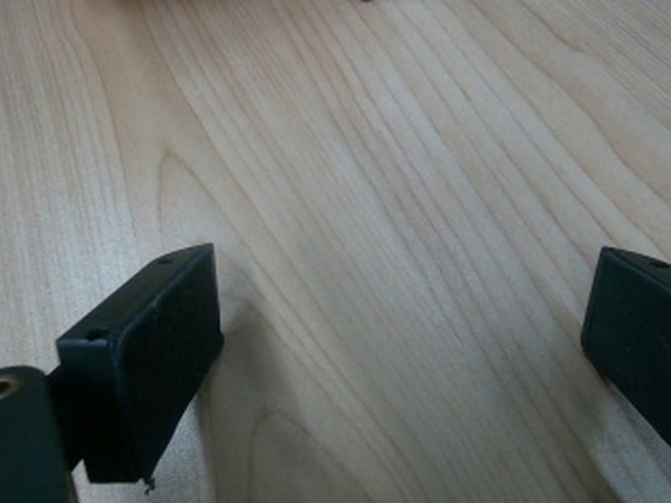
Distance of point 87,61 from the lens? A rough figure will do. 15 cm
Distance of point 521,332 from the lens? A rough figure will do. 11 cm
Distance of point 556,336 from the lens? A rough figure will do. 11 cm
